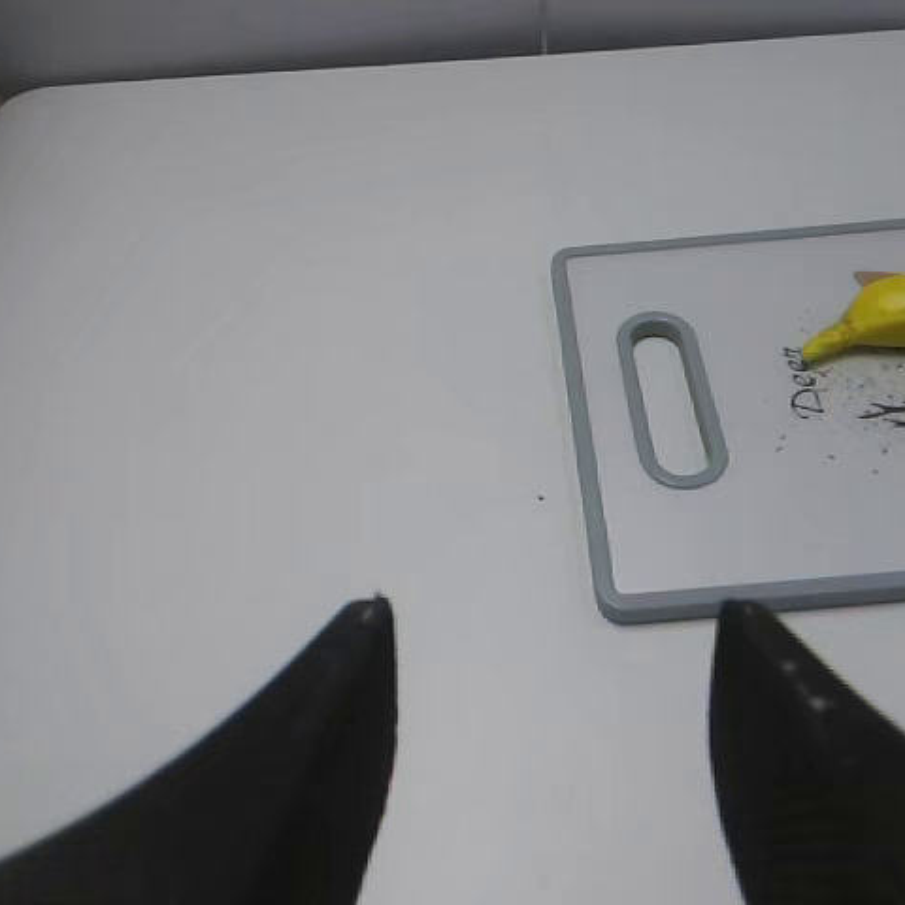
Lining my fingers up with the board near (x=579, y=455) takes a sideways move of 16 millimetres to the right.
In the pointing direction, the distance still to close between the jaws and the board near (x=579, y=455) is 292 millimetres.
